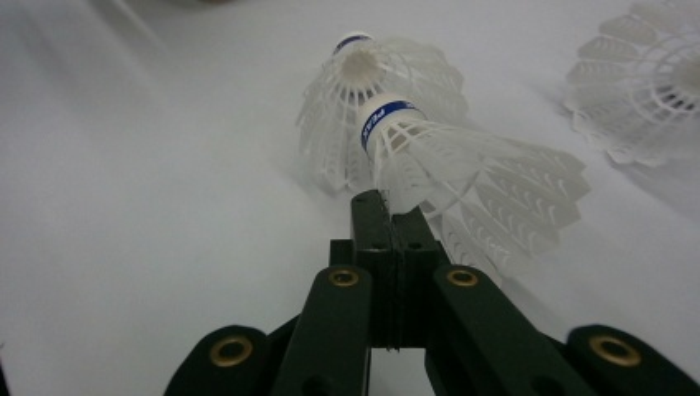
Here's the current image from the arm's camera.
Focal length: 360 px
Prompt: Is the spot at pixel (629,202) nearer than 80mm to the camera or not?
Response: no

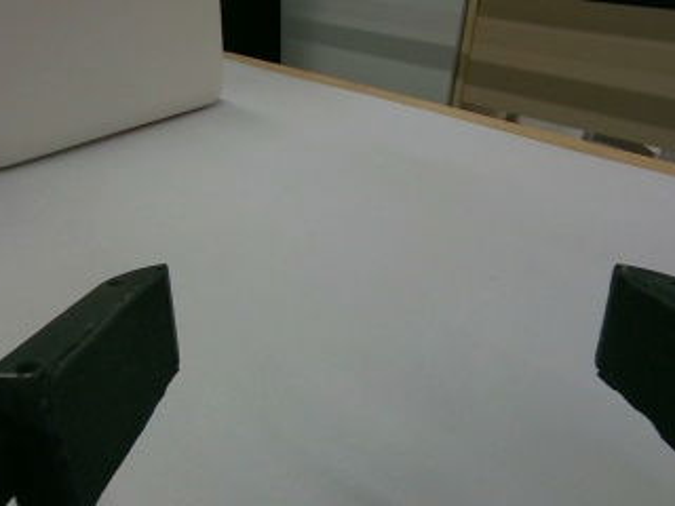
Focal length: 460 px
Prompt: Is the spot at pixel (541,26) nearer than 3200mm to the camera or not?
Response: yes

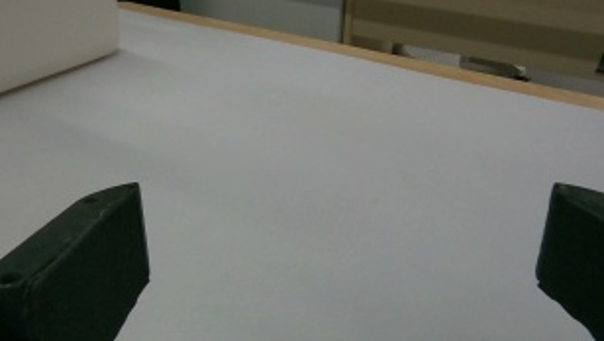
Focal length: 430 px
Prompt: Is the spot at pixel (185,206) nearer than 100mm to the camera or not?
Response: no

